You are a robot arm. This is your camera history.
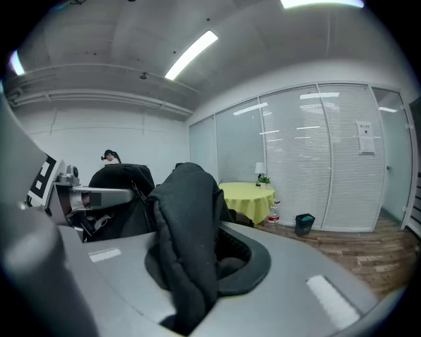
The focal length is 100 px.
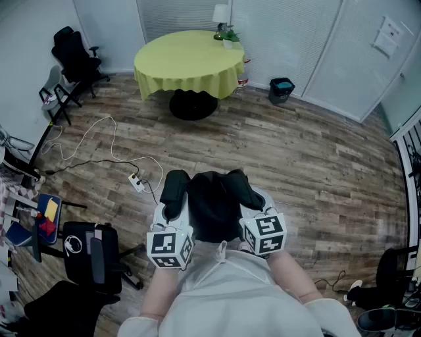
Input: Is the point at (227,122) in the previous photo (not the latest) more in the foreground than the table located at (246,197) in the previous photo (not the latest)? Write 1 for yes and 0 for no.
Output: 0
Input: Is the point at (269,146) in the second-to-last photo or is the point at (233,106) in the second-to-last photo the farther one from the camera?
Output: the point at (233,106) in the second-to-last photo
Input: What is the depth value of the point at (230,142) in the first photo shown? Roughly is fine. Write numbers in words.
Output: two hundred fifteen centimetres
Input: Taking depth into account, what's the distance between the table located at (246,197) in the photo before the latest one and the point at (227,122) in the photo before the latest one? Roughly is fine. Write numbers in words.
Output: one hundred seventy-six centimetres
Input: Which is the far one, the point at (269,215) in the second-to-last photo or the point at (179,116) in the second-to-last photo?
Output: the point at (179,116) in the second-to-last photo
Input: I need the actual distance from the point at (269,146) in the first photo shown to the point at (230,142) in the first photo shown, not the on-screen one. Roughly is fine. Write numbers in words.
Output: eighty-four centimetres
